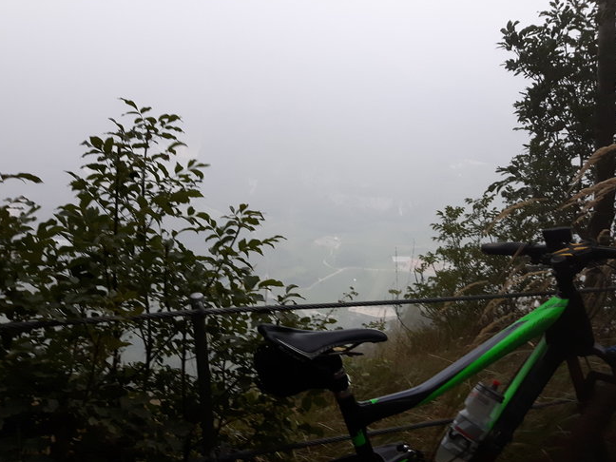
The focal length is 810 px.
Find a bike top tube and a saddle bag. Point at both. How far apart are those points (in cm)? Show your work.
Bike top tube: at (466, 363), depth ≈ 162.6 cm
Saddle bag: at (293, 371), depth ≈ 147.9 cm
Gap across the image ≈ 33.9 cm
Depth gap = 162.6 − 147.9 = 14.7 cm
Straight-line distance = √(gap across the image² + depth gap²) = √(33.9² + 14.7²) = 36.9 cm
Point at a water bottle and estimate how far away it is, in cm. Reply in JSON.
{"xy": [468, 428], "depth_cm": 163.5}
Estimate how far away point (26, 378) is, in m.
1.470
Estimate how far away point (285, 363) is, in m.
1.479
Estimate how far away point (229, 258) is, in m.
1.801
